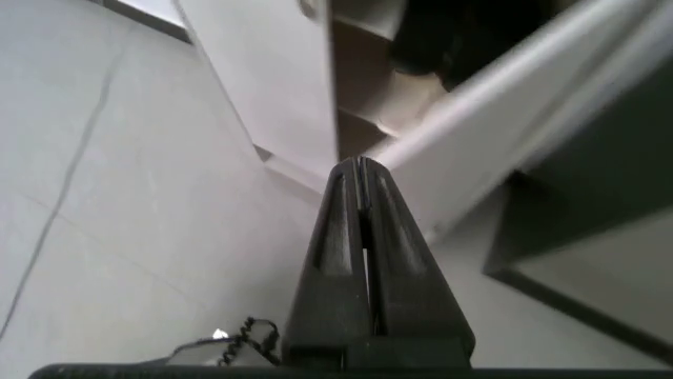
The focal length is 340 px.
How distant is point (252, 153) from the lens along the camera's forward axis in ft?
3.504

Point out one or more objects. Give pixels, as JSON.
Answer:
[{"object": "door", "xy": [547, 116]}]

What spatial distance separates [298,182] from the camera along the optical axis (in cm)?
104.7

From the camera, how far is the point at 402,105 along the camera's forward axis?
2.181 feet

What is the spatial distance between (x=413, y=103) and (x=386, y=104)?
5.3 cm

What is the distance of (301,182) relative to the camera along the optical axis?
1020 mm

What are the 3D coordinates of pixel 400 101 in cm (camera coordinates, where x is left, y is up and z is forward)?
(-13.0, 16.9, 66.7)

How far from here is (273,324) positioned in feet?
3.068

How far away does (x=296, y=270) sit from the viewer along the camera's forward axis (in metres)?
0.966

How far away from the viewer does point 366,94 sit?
679mm

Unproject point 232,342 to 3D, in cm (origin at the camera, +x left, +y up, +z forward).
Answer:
(28.0, -42.9, 95.2)

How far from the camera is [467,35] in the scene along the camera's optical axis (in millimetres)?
447
